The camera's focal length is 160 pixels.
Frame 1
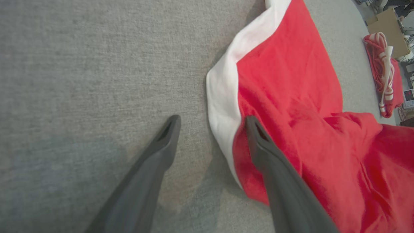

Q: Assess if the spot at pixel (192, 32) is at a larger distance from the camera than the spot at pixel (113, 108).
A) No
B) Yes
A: B)
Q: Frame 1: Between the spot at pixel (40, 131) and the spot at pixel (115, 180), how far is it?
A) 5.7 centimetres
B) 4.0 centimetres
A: B)
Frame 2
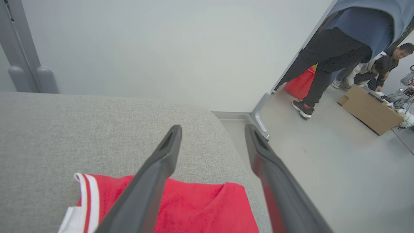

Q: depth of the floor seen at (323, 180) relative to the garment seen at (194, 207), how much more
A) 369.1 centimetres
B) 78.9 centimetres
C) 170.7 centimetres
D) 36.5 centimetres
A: B)
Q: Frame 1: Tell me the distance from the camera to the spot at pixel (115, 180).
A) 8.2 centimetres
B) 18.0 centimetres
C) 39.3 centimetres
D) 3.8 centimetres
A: A)
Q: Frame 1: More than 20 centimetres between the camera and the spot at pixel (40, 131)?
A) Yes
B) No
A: B)
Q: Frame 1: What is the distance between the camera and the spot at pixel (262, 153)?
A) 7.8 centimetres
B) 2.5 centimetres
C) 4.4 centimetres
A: A)
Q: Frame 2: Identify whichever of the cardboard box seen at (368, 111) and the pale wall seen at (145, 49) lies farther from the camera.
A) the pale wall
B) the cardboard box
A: B)
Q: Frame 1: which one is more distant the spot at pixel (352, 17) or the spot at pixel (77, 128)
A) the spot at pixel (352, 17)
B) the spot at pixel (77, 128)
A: A)
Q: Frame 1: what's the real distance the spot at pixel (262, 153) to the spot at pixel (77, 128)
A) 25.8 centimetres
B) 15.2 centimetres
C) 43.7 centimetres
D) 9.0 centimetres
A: D)
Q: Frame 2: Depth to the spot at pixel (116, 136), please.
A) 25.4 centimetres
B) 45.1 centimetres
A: A)
